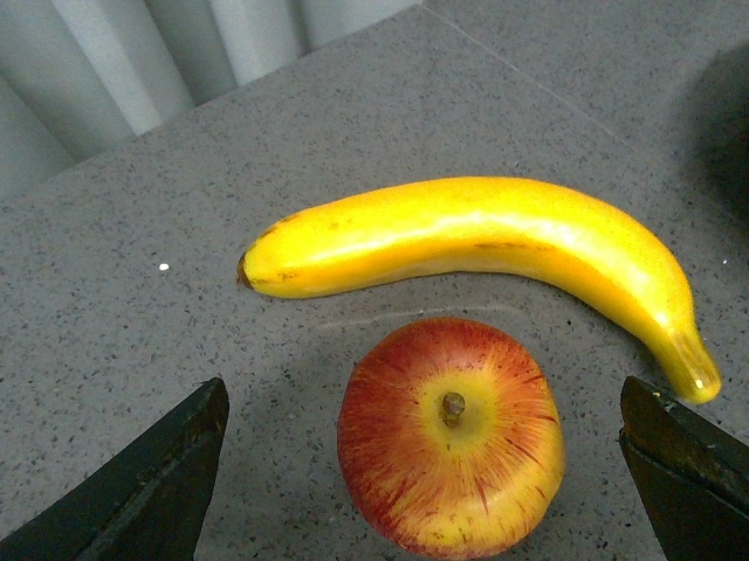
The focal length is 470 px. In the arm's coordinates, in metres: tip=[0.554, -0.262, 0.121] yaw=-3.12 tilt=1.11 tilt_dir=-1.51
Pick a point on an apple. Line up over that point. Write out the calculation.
Apple: at (451, 447)
Going straight down, the gripper lands at: (413, 425)
Error right in the picture ≈ 0.010 m
Error up in the picture ≈ -0.005 m
Picture right, in the arm's axes = (cos(yaw), sin(yaw)) = (cos(-3.12), sin(-3.12)) = (-1.000, -0.022)
Picture up, in the arm's axes = (-sin(yaw), cos(yaw)) = (0.022, -1.000)
Move = error right × picture right + error up × picture up = 0.010 × (-1.000, -0.022) + (-0.005) × (0.022, -1.000) = (-0.010, 0.005) m
New position = tip + move = (0.554, -0.262) + (-0.010, 0.005) = (0.544, -0.257) m
Length of the move = √((-0.010)² + 0.005²) = 0.011 m
Already lined up (within 0.02 m)? 0.011 < 0.02, so yes
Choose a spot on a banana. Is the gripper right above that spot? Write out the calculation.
Banana: at (547, 233)
Going straight down, the gripper lands at: (413, 425)
Error right in the picture ≈ 0.057 m
Error up in the picture ≈ 0.084 m
Picture right, in the arm's axes = (cos(yaw), sin(yaw)) = (cos(-3.12), sin(-3.12)) = (-1.000, -0.022)
Picture up, in the arm's axes = (-sin(yaw), cos(yaw)) = (0.022, -1.000)
Move = error right × picture right + error up × picture up = 0.057 × (-1.000, -0.022) + 0.084 × (0.022, -1.000) = (-0.055, -0.085) m
New position = tip + move = (0.554, -0.262) + (-0.055, -0.085) = (0.499, -0.347) m
Length of the move = √((-0.055)² + (-0.085)²) = 0.101 m
Lined up (within 0.02 m)? 0.101 ≥ 0.02, so no
